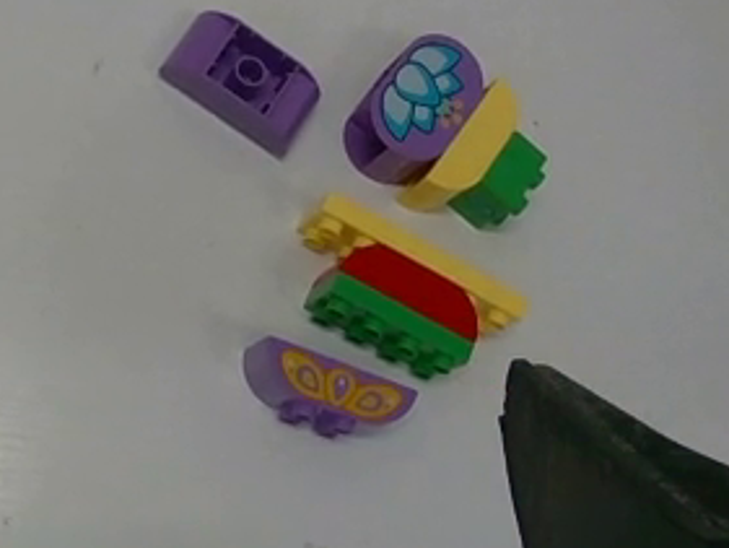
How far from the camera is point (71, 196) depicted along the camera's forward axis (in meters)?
0.390

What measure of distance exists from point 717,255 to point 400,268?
189 millimetres

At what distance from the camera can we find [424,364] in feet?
1.353

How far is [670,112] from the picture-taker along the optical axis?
522mm

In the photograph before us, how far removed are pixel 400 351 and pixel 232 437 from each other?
0.075 meters

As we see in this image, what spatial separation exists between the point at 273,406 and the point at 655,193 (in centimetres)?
22.4

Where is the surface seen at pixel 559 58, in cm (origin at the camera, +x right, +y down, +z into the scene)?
(9.3, -10.4, 50.3)

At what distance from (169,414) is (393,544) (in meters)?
0.104

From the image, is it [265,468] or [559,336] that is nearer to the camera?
[265,468]

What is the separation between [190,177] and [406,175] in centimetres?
9.2

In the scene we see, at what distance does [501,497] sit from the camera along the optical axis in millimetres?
435

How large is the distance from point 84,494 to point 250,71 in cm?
18.1

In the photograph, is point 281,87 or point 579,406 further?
point 281,87

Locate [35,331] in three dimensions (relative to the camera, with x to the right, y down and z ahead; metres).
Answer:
(-0.124, 0.021, 0.373)

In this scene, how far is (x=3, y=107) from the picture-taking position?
388 mm

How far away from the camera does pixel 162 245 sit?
0.401 meters

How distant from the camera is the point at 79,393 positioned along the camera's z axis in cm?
37.4

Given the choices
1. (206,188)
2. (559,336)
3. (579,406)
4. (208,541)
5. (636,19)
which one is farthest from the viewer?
(636,19)

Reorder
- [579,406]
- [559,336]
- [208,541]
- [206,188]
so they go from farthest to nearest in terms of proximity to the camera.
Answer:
1. [559,336]
2. [206,188]
3. [208,541]
4. [579,406]

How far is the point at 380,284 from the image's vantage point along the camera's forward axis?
1.312 feet

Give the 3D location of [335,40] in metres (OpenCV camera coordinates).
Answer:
(-0.013, -0.104, 0.455)

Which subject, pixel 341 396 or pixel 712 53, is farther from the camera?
pixel 712 53

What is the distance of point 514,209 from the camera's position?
17.16 inches
